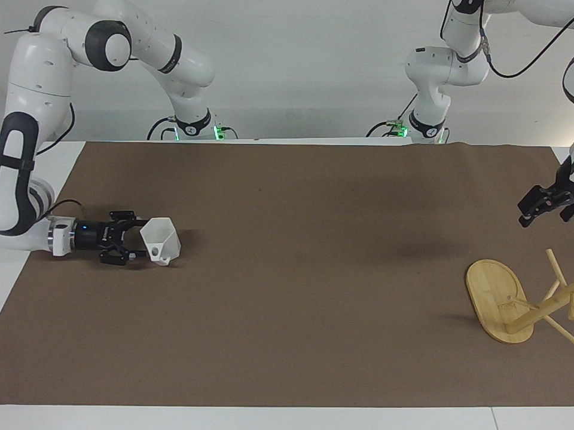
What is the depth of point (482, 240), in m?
1.028
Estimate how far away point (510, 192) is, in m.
1.135
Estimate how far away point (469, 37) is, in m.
0.988
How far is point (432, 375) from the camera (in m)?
0.821
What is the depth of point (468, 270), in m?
0.967
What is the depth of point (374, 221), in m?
1.068
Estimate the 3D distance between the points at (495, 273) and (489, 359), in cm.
22.5
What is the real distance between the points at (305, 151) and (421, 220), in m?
0.438
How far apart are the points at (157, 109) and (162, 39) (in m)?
0.963
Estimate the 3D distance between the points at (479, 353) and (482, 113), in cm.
149.0
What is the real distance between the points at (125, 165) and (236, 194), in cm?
38.4
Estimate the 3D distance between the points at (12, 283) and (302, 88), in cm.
136.4
